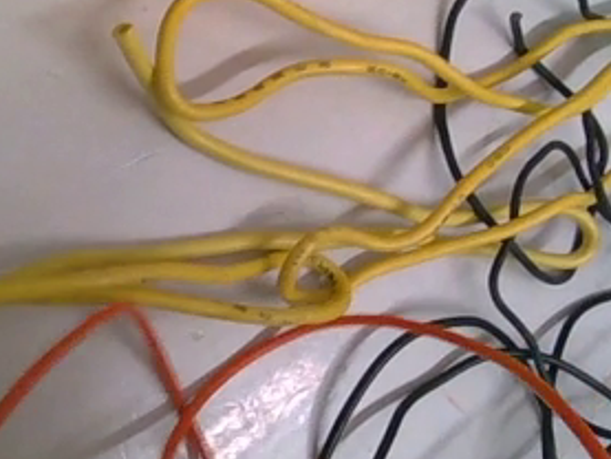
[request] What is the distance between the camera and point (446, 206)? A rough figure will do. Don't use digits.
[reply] One hundred fifty-five millimetres
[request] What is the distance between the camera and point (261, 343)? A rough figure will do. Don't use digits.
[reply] One hundred forty-two millimetres
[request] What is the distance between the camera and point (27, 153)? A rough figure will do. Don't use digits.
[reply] One hundred twenty millimetres
